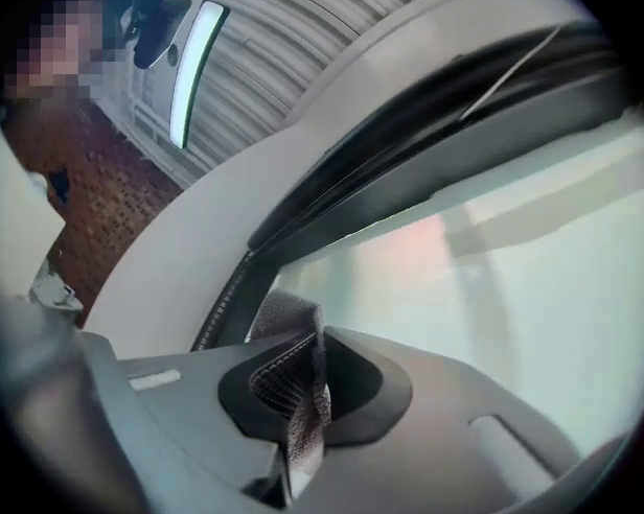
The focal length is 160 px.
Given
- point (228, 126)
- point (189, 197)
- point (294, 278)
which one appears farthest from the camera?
point (228, 126)

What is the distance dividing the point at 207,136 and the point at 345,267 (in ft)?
7.004

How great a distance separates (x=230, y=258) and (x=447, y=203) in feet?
1.666

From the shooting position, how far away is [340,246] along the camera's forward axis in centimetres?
25.1

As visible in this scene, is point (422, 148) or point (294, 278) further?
point (294, 278)

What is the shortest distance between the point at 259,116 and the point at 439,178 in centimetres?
169.9

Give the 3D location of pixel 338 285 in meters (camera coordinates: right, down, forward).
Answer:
(0.020, 0.037, 0.198)

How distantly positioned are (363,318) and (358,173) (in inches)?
5.44

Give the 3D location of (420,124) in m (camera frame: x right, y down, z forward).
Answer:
(0.080, -0.107, 0.092)

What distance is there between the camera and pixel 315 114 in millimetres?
771

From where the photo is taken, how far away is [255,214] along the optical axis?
52.6cm

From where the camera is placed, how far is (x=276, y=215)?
0.274m

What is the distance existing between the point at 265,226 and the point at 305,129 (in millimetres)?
951

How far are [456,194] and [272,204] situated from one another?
0.583 meters

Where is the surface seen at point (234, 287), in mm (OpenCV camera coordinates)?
(-204, 73, 340)

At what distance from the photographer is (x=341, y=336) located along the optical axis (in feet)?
0.300

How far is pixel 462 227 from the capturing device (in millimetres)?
108

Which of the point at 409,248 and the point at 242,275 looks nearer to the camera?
the point at 409,248

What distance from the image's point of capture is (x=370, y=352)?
71 millimetres

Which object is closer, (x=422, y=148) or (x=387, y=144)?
(x=422, y=148)

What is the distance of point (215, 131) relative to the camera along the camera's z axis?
1.212 meters

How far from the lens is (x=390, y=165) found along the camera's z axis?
0.117 m

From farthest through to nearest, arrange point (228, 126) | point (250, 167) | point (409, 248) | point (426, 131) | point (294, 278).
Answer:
point (228, 126) > point (250, 167) > point (294, 278) > point (409, 248) > point (426, 131)
